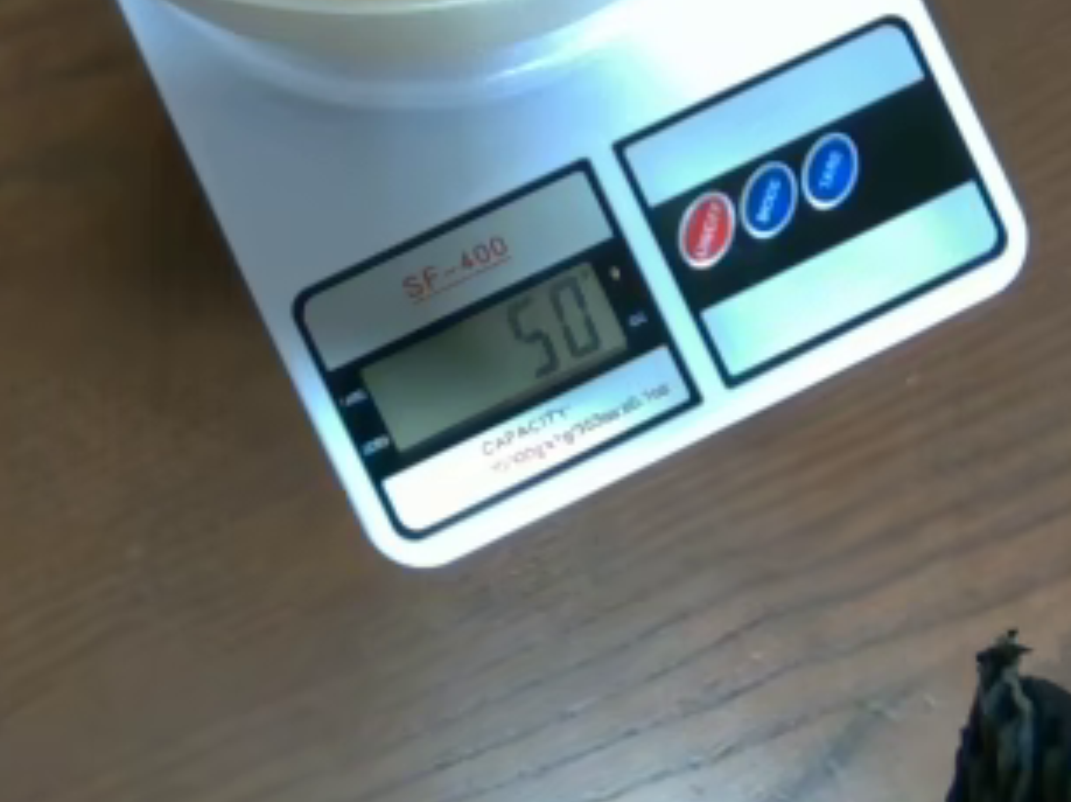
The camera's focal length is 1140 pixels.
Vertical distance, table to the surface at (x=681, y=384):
1.6 centimetres.
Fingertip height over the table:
14.9 centimetres.
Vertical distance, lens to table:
24.8 centimetres.
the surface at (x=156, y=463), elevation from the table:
0.0 centimetres.
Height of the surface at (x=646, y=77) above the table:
2.1 centimetres.
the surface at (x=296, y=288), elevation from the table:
2.2 centimetres.
